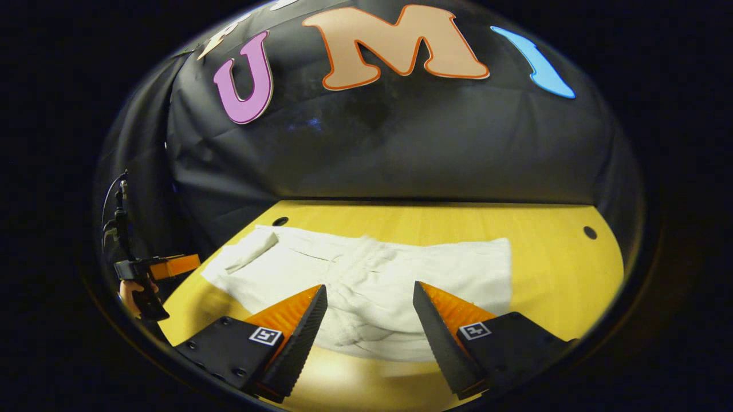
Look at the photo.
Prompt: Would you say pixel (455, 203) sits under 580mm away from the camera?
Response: Yes.

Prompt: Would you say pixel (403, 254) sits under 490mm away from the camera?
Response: Yes.

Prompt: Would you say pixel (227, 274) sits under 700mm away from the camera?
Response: Yes.

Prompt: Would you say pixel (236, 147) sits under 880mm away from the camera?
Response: Yes.

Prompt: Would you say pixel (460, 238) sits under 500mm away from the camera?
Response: Yes.

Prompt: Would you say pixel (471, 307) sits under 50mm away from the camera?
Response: No.

